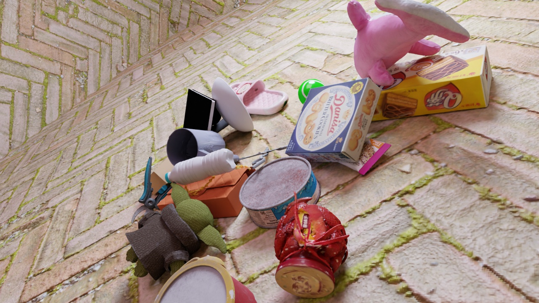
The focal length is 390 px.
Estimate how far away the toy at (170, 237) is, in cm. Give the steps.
Endpoints: (126, 258), (213, 218)
Actual span ≈ 15.9 cm
Span in pixels = √((213 − 126)² + (258 − 218)²) = 96 px
Distance = focal length × actual span ÷ span in pixels = 390 × 15.9 ÷ 96 = 64.6 cm
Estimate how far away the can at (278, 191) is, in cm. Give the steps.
Endpoints: (242, 206), (310, 164)
Actual span ≈ 13.2 cm
Span in pixels = √((310 − 242)² + (206 − 164)²) = 80 px
Distance = focal length × actual span ÷ span in pixels = 390 × 13.2 ÷ 80 = 64.3 cm
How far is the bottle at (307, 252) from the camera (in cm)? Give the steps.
Endpoints: (310, 197), (310, 297)
Actual span ≈ 12.4 cm
Span in pixels = 297 − 197 = 100 px
Distance = focal length × actual span ÷ span in pixels = 390 × 12.4 ÷ 100 = 48.4 cm
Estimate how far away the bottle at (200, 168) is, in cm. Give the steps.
Endpoints: (165, 179), (235, 156)
Actual span ≈ 13.5 cm
Span in pixels = √((235 − 165)² + (179 − 156)²) = 74 px
Distance = focal length × actual span ÷ span in pixels = 390 × 13.5 ÷ 74 = 71.1 cm
